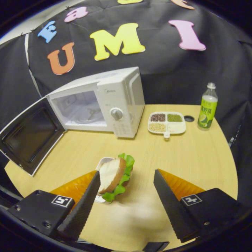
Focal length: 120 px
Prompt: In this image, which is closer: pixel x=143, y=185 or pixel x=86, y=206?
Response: pixel x=86, y=206

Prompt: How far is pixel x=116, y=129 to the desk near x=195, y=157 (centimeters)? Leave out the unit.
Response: 30.2

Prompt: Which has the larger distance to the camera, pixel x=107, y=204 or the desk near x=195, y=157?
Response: desk near x=195, y=157

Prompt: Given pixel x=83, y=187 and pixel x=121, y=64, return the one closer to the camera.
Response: pixel x=83, y=187

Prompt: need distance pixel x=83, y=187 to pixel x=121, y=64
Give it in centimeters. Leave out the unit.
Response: 75.3

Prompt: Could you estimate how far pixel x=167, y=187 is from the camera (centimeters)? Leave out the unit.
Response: 9.2

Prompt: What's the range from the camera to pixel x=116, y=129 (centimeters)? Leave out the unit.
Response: 41.6

